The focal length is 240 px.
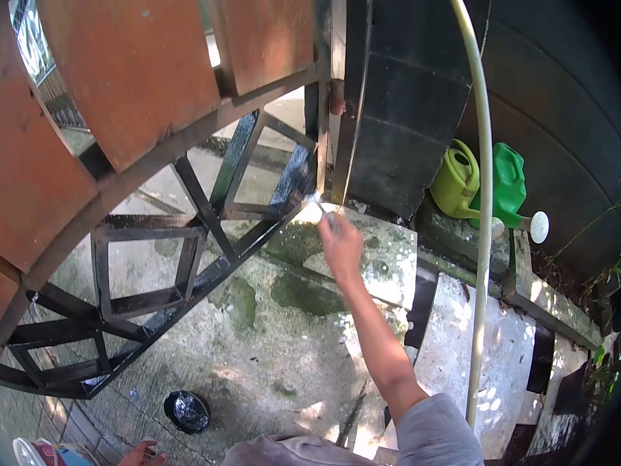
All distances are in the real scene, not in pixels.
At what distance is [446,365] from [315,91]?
0.814 metres

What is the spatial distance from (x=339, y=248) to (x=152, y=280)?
0.622 meters

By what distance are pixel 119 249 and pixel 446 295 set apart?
1226mm

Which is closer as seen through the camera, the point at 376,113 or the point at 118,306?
the point at 118,306

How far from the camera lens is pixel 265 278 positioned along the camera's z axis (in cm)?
61.3

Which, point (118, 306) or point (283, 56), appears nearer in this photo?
point (283, 56)

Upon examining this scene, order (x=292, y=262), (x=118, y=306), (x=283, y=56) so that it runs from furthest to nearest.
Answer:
1. (x=292, y=262)
2. (x=118, y=306)
3. (x=283, y=56)

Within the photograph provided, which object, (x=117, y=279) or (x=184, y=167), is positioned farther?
(x=117, y=279)

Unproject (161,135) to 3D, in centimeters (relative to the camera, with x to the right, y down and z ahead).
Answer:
(-15.2, -10.3, 19.7)

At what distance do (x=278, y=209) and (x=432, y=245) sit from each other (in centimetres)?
57.2

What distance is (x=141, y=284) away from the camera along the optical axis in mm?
647

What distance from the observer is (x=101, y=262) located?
0.214 metres

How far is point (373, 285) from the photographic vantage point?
1.934 feet

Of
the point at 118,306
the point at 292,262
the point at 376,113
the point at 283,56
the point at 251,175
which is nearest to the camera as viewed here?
the point at 283,56

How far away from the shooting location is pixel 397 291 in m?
0.582

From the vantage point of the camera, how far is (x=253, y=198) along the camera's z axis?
710 mm

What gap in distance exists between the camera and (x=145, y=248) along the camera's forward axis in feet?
2.246

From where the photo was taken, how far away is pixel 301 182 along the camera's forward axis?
1.629ft

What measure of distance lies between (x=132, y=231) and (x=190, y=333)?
0.471 meters

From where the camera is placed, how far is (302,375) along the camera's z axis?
53.0 centimetres

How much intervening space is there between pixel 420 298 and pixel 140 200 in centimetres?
126.9

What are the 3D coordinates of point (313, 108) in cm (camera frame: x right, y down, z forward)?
(1.1, -23.4, 40.7)

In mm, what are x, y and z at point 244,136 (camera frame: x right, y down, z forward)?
(-92, -139, 314)
